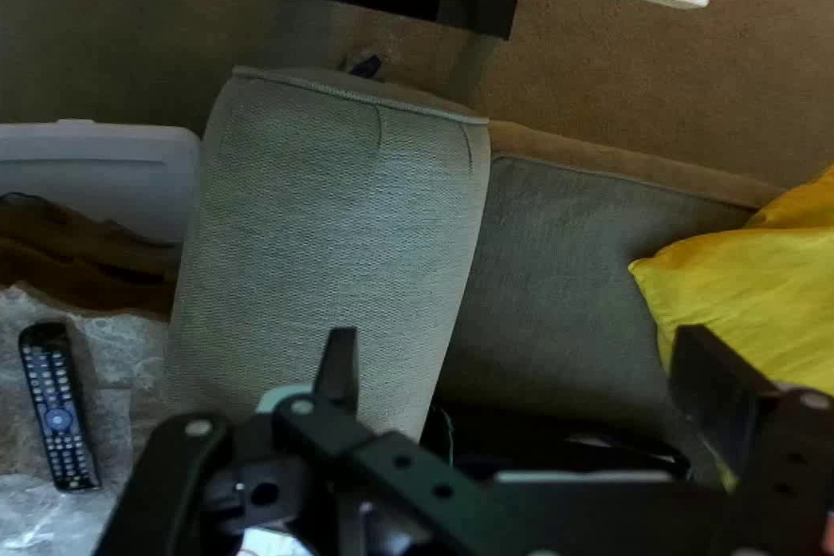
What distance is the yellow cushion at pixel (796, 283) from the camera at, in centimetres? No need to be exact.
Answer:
It's 70 centimetres away.
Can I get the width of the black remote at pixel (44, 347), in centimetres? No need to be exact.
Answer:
About 5 centimetres, judging by the image.
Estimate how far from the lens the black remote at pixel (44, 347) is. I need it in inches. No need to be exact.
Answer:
Maybe 24 inches.
